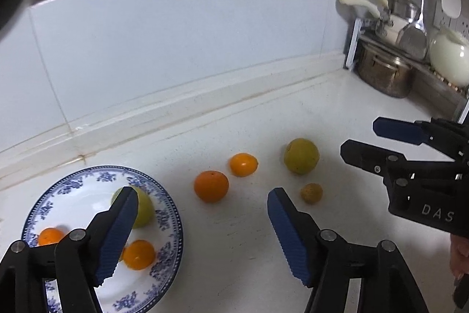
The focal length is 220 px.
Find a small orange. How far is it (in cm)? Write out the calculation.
Pixel: (210, 185)
Endpoints: (199, 197), (223, 173)
Size in pixels = sqrt((223 - 199)^2 + (197 - 173)^2) = 34 px
True size ≈ 3.8 cm
Depth = focal length * true size / size in pixels = 220 * 3.8 / 34 = 24.6 cm
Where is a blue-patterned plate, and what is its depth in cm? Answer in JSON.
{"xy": [68, 206], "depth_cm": 24.6}
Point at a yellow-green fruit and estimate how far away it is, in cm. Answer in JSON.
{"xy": [301, 155], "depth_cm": 25.9}
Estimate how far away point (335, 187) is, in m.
0.257
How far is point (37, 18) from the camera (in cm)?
19.2
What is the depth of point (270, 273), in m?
0.183
